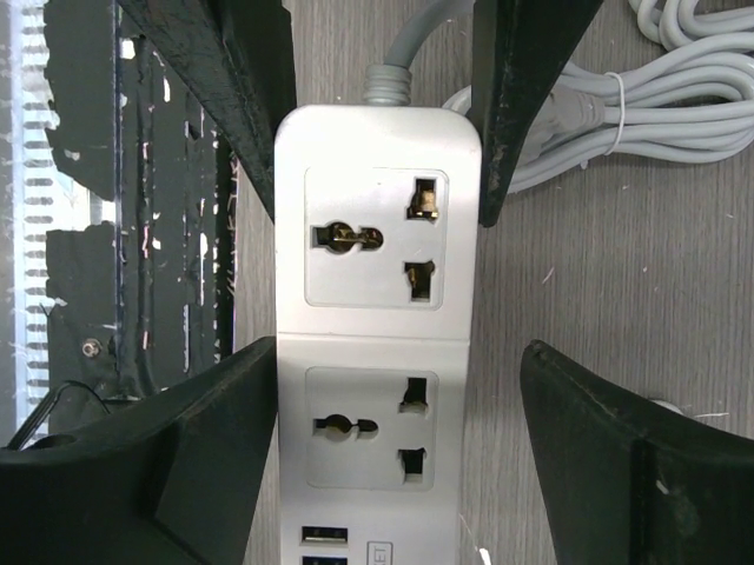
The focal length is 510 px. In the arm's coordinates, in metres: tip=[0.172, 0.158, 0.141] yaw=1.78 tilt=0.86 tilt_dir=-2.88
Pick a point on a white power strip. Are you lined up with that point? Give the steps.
White power strip: pixel (378, 165)
Going straight down, the gripper lands at: (398, 350)
Gap right in the picture ≈ -0.002 m
Gap up in the picture ≈ 0.047 m
Picture right, in the arm's axes = (cos(yaw), sin(yaw)) = (cos(1.78), sin(1.78)) = (-0.208, 0.978)
Picture up, in the arm's axes = (-sin(yaw), cos(yaw)) = (-0.978, -0.208)
Move = gap right · picture right + gap up · picture up = -0.002 · (-0.208, 0.978) + 0.047 · (-0.978, -0.208) = (-0.046, -0.012) m
New position = tip + move = (0.172, 0.158) + (-0.046, -0.012) = (0.126, 0.146) m
Distance to move = √((-0.046)² + (-0.012)²) = 0.048 m
Lined up (within 0.02 m)? 0.048 ≥ 0.02, so no
